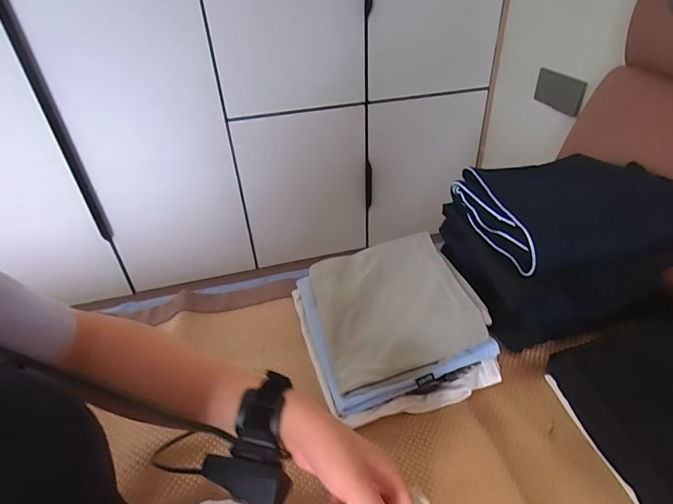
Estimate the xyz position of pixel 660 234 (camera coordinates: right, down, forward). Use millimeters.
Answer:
(416, -23, 525)

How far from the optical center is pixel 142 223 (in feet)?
5.614

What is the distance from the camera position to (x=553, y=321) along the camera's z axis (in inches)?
23.50

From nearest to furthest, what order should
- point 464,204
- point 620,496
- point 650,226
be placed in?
point 620,496 < point 650,226 < point 464,204

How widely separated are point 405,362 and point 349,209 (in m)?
1.013

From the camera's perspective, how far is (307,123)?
4.112 ft

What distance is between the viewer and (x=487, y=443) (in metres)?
0.501

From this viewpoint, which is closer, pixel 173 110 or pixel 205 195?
pixel 173 110

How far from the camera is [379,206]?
146.7 centimetres

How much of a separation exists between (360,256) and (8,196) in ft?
3.438

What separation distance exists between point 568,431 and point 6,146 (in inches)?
54.53

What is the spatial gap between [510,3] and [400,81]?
299mm

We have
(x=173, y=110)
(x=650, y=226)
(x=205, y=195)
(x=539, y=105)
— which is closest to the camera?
(x=650, y=226)

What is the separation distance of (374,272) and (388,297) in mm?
55

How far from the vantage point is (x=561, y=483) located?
0.459 metres

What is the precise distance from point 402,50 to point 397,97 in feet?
0.760

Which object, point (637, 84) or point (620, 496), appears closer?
point (620, 496)

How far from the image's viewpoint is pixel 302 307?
2.265ft

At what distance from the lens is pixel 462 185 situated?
671 millimetres

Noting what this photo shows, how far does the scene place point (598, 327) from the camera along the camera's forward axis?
1.946 ft

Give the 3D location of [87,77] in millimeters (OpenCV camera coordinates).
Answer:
(-826, -583, 1406)

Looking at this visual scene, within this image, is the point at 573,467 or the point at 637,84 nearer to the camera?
the point at 573,467

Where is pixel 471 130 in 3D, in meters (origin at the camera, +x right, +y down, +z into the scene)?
(0.413, -0.372, 1.265)
